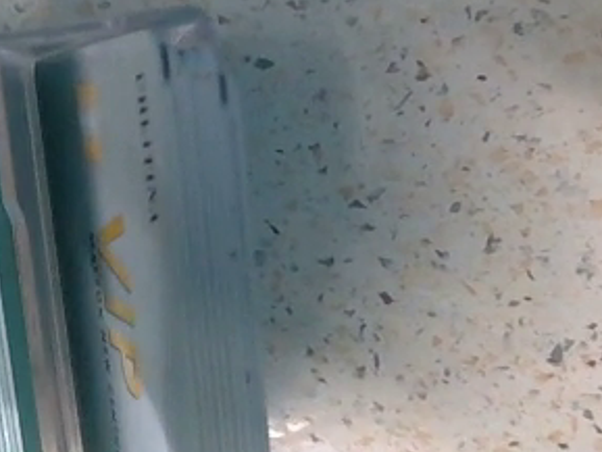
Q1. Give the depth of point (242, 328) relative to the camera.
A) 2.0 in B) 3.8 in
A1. B

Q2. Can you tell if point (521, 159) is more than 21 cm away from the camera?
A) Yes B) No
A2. B

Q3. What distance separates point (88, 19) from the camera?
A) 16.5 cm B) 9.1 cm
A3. A

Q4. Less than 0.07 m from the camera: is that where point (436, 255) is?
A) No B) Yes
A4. A

